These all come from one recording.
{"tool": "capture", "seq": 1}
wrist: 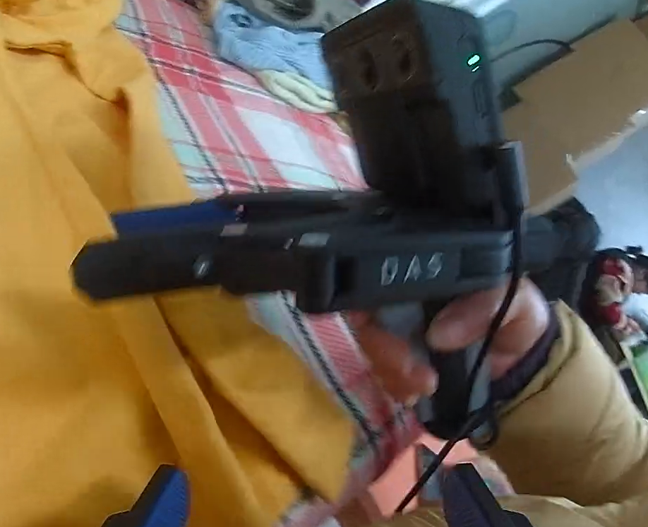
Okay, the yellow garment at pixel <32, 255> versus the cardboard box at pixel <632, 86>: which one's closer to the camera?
the yellow garment
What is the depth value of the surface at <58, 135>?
around 0.20 m
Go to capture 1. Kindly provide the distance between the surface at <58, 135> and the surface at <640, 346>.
around 1.92 m
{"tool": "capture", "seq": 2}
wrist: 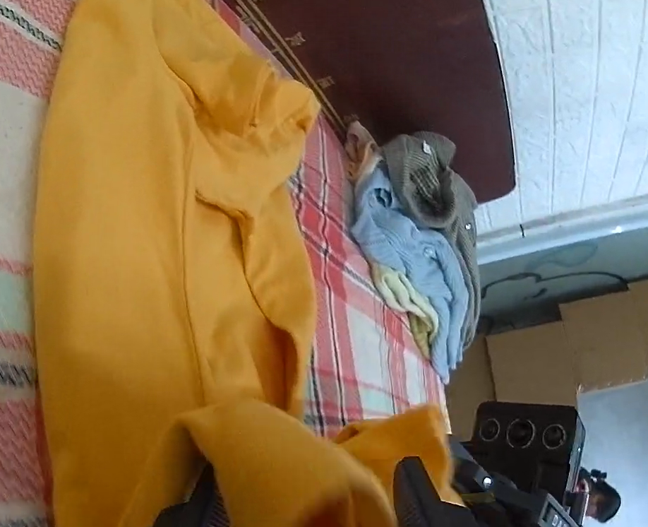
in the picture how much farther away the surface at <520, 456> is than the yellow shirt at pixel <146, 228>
around 0.08 m
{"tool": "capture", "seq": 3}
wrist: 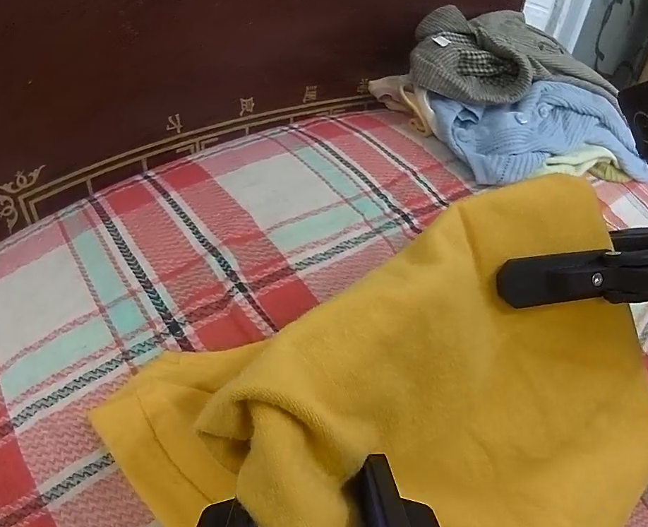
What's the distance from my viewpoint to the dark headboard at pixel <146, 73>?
around 0.31 m
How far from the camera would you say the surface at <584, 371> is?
around 0.16 m
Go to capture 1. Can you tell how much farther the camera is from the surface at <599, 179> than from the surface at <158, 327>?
around 2.01 m
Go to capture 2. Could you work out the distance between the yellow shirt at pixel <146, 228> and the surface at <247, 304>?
around 0.09 m
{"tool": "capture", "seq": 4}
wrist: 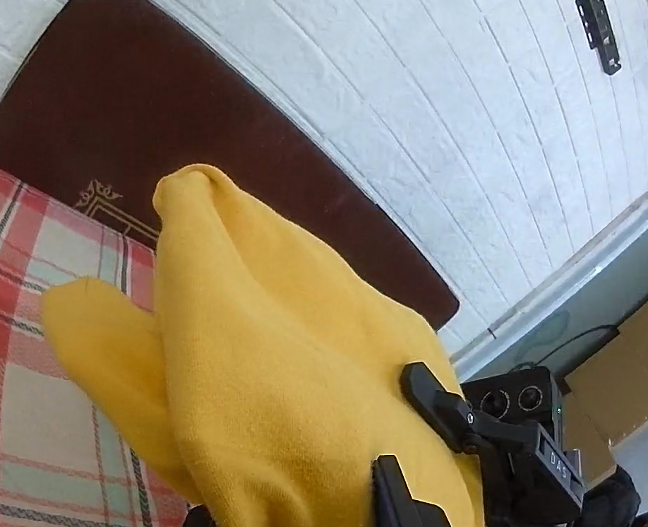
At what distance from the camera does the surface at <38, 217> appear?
around 0.39 m
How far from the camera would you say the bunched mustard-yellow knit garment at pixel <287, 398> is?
around 0.10 m
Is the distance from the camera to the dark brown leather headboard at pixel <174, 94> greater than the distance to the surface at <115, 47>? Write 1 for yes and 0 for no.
1
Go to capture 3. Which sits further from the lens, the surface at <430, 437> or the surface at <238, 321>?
the surface at <238, 321>
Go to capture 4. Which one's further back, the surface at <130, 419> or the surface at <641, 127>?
the surface at <641, 127>
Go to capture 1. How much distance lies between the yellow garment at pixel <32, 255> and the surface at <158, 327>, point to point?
around 0.06 m
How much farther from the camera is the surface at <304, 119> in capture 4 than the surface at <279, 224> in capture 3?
0.24 m
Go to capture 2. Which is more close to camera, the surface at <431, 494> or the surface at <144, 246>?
the surface at <431, 494>
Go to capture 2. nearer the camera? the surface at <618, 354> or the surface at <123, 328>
the surface at <123, 328>
